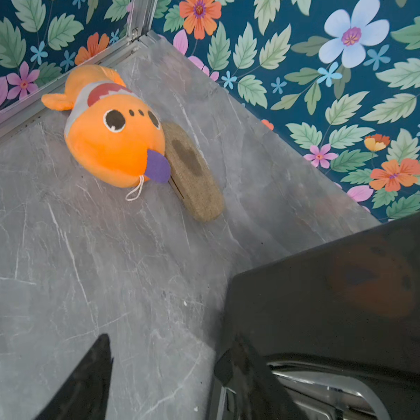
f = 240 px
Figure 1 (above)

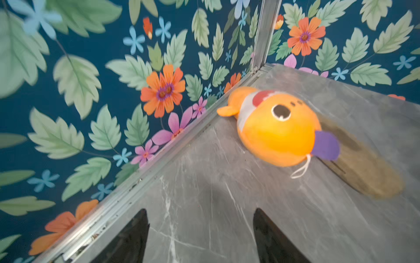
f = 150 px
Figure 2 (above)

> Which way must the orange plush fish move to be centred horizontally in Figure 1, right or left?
right
